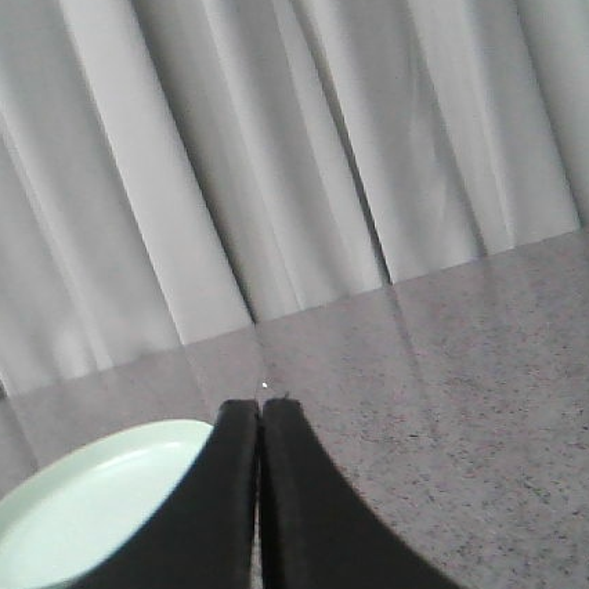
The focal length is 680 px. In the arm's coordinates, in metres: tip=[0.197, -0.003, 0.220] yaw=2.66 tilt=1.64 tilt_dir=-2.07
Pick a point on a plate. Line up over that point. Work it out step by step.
Plate: pixel (83, 506)
Where the gripper would land: (260, 446)
Error right in the image ≈ -0.187 m
Error up in the image ≈ 0.314 m, ignoring height (the point only appears below the landing spot because of the viewpoint)
Image right, in the arm's axes = (cos(yaw), sin(yaw)) = (cos(2.66), sin(2.66)) = (-0.886, 0.463)
Image up, in the arm's axes = (-sin(yaw), cos(yaw)) = (-0.463, -0.886)
Move = error right × image right + error up × image up = -0.187 × (-0.886, 0.463) + 0.314 × (-0.463, -0.886) = (0.020, -0.365) m
New position = tip + move = (0.197, -0.003) + (0.020, -0.365) = (0.217, -0.368) m
Length of the move = √(0.020² + (-0.365)²) = 0.366 m
Lined up already (within 0.02 m)? 0.366 ≥ 0.02, so no
